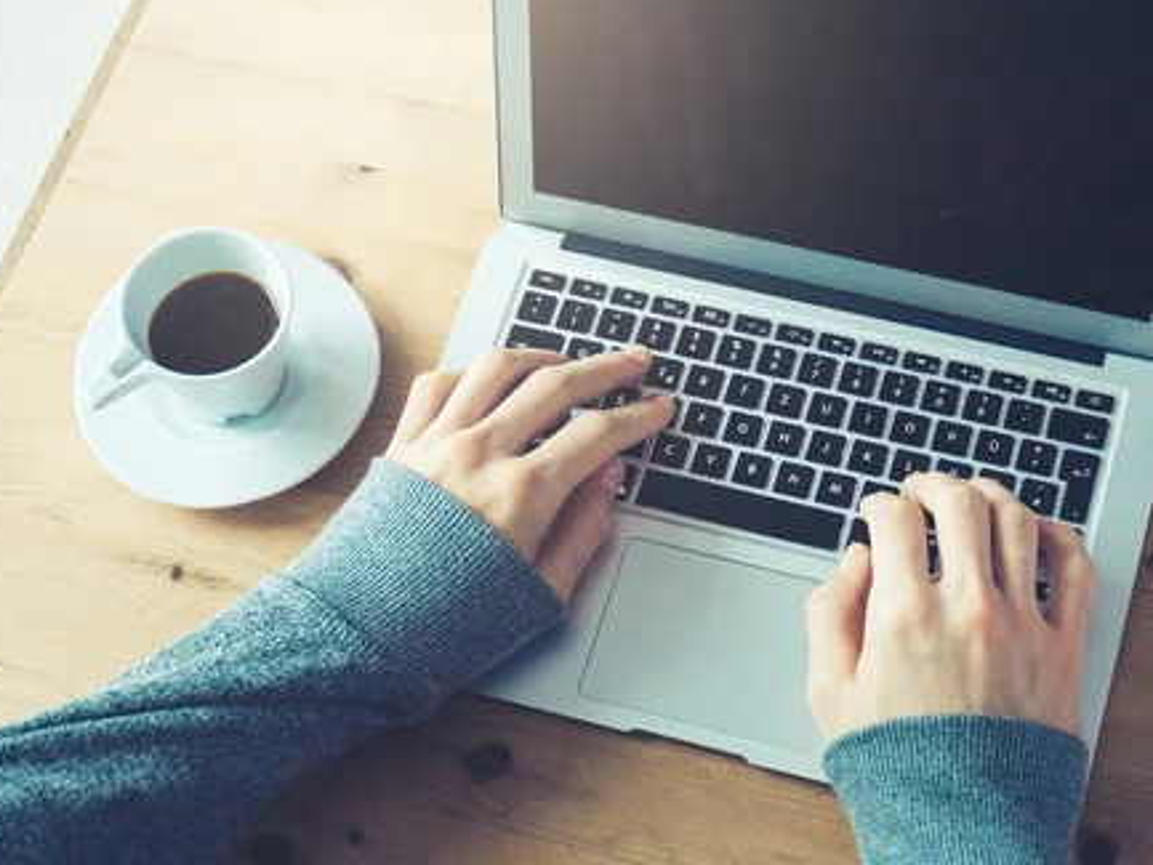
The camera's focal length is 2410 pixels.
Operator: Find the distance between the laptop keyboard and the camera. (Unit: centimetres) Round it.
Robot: 108
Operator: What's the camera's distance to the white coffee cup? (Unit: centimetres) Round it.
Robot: 105
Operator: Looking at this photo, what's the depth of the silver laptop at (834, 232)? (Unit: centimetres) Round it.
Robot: 109
